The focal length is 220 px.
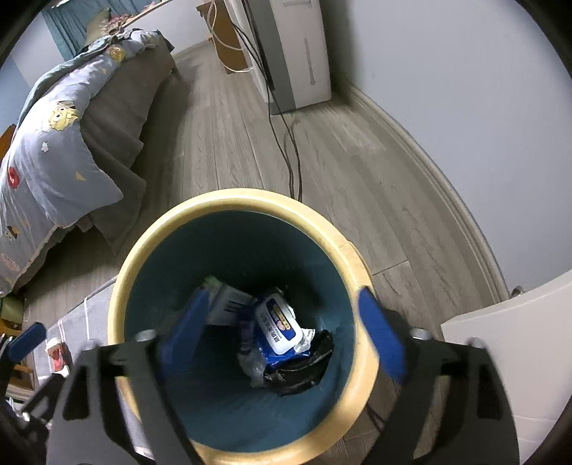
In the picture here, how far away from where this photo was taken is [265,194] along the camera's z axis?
19.3 cm

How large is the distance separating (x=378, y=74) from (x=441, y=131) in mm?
244

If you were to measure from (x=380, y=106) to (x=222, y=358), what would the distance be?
70.1 cm

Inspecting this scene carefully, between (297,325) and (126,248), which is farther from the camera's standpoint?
(126,248)

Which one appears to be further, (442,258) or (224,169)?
(224,169)

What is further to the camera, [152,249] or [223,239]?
[223,239]

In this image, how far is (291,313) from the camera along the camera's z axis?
1.080 feet

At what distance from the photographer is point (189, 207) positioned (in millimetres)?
207

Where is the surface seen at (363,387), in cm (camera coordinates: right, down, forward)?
(5.2, 10.0, 11.0)

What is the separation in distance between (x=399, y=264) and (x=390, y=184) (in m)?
0.203

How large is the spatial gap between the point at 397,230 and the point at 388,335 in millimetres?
408

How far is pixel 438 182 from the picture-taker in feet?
1.288

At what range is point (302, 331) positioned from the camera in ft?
1.014

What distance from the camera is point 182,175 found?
641 millimetres

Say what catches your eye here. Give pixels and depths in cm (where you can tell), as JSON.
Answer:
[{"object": "white carton", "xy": [228, 302], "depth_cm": 32.9}, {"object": "blue patterned quilt", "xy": [53, 150]}, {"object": "crumpled black bag", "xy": [304, 364], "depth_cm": 27.6}, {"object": "blue-and-white wipes pack", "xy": [279, 323], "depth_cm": 33.1}, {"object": "white appliance", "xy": [296, 53], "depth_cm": 49.9}]

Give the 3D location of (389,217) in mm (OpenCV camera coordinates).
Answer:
(234, -37, 443)

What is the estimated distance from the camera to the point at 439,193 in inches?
15.70

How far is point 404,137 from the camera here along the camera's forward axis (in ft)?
1.490
